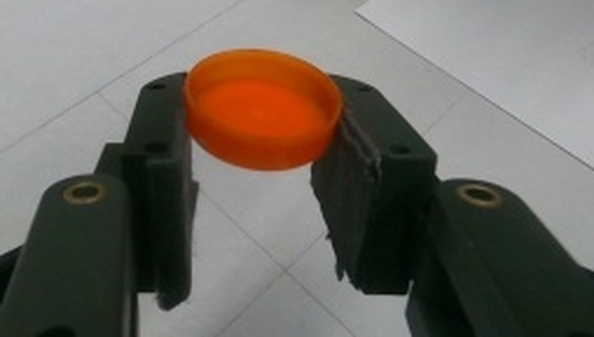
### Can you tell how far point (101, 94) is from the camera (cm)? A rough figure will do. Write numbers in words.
Seventeen centimetres

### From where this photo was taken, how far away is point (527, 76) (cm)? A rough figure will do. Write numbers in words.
Twenty-one centimetres

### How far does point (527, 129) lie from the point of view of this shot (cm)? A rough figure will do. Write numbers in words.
Nineteen centimetres

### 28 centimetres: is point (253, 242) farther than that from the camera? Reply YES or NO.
NO

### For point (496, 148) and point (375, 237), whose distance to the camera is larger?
Point (496, 148)

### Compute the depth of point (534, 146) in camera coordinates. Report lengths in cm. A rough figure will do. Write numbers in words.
Nineteen centimetres

